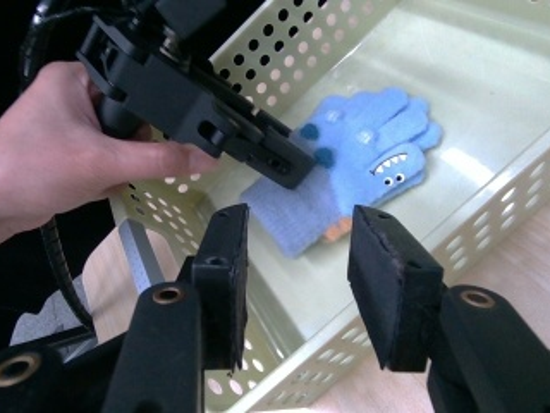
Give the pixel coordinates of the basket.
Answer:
(501,198)

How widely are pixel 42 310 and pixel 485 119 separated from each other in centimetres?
138.8

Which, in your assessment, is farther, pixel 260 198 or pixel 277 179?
pixel 260 198

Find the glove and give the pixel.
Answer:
(354, 176)

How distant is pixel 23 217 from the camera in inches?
7.58

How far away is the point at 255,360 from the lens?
22.1 cm

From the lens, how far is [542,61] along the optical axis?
0.760 ft

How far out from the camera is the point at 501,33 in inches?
9.98

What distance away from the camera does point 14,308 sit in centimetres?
115.6

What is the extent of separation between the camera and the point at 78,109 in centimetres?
18.7

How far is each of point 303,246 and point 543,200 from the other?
12.8 cm

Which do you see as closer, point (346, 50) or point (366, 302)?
point (366, 302)

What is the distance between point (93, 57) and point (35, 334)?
1337 mm

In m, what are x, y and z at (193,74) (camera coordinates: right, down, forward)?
(-0.049, -0.079, 0.221)

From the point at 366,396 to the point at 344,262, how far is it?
7.8cm

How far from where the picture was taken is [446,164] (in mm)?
234

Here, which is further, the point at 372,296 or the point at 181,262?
the point at 181,262

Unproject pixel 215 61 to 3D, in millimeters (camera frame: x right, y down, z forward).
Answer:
(-43, -104, 266)

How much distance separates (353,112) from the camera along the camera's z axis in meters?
0.261
